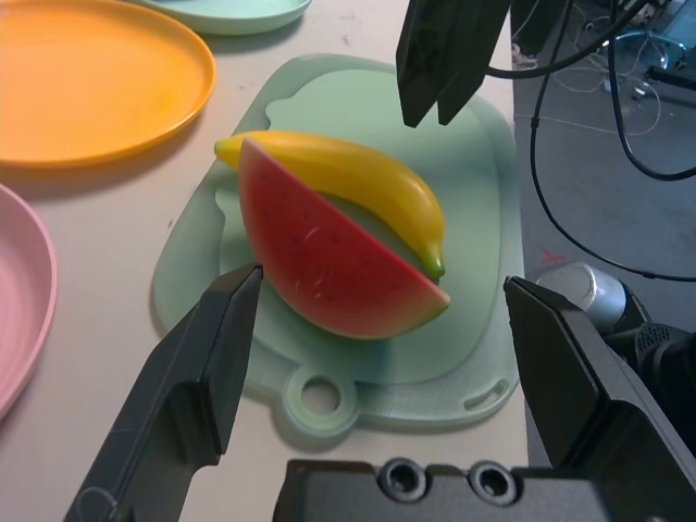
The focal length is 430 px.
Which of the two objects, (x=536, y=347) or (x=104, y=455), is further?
(x=536, y=347)

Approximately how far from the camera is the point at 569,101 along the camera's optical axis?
211.3 cm

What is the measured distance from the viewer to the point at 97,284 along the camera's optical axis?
213mm

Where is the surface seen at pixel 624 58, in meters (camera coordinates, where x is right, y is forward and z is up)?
(1.618, 2.484, 1.201)

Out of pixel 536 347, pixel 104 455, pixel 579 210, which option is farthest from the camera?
pixel 579 210

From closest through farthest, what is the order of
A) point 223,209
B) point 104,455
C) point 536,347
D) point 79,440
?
point 104,455 → point 536,347 → point 79,440 → point 223,209

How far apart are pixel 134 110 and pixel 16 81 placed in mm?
80

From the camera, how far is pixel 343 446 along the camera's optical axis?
18.6 cm

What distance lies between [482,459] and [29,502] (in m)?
0.181

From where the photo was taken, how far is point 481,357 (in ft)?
0.724

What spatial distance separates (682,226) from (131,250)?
1991 millimetres

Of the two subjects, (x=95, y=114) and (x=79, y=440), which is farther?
(x=95, y=114)

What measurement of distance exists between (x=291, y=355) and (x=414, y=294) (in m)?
0.070

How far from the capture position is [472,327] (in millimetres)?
231

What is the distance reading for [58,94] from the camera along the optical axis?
11.41 inches

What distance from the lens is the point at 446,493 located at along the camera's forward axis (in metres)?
0.058

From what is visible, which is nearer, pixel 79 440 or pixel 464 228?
pixel 79 440

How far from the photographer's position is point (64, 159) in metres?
0.239

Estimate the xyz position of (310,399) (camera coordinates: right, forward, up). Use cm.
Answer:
(-1.7, 19.5, -6.2)

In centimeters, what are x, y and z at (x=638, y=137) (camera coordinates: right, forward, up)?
(135.9, 198.5, 58.9)

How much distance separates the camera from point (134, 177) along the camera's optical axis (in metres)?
0.260

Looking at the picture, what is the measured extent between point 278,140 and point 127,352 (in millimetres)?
138

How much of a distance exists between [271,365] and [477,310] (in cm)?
11.7
